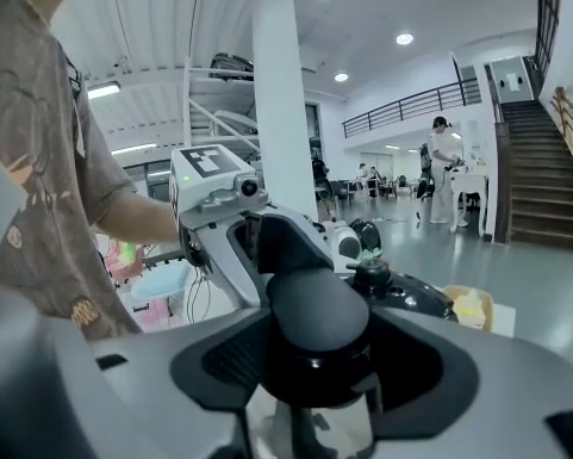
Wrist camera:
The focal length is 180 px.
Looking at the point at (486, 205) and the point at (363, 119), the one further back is the point at (363, 119).
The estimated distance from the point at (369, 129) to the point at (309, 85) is 3.0 m.
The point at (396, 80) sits 4.4 m from the camera.
